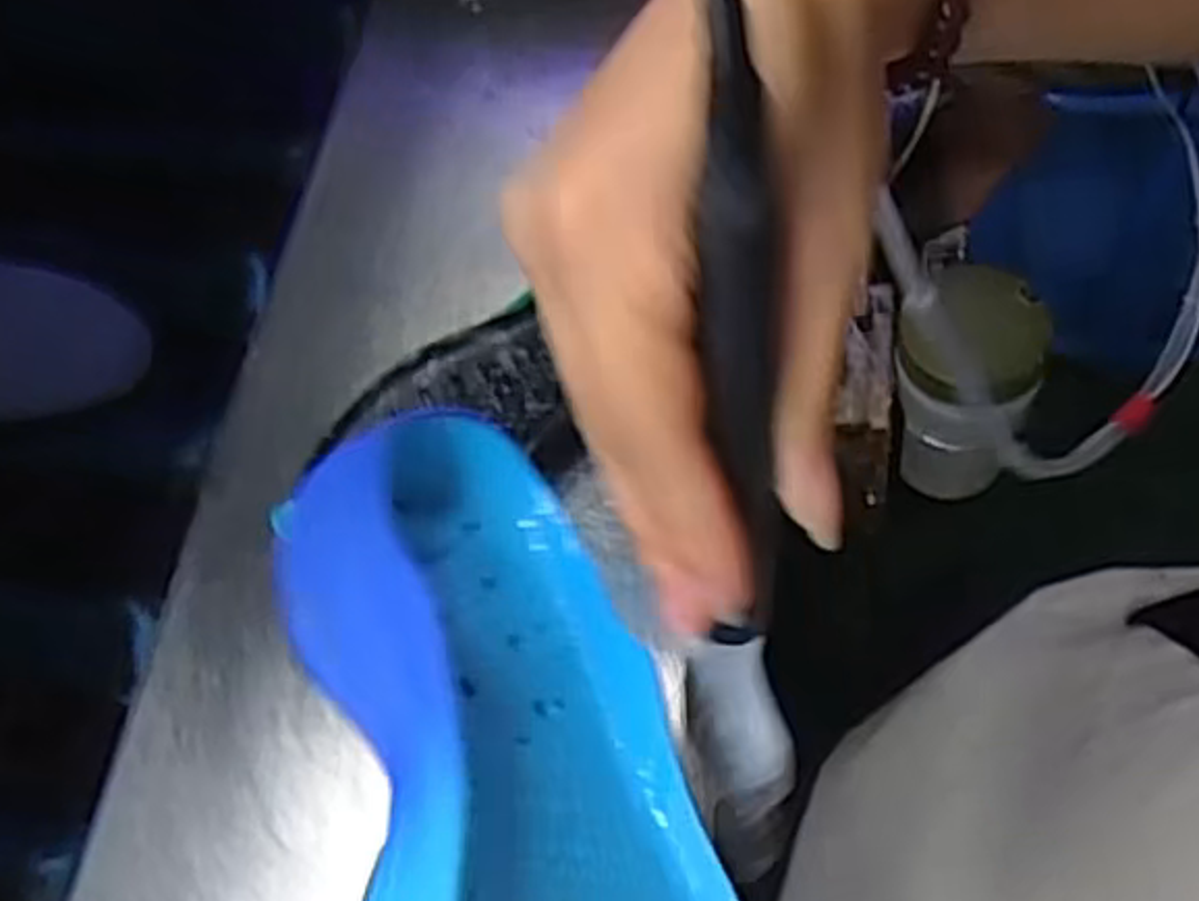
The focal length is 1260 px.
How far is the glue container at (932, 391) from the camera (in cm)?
64.9
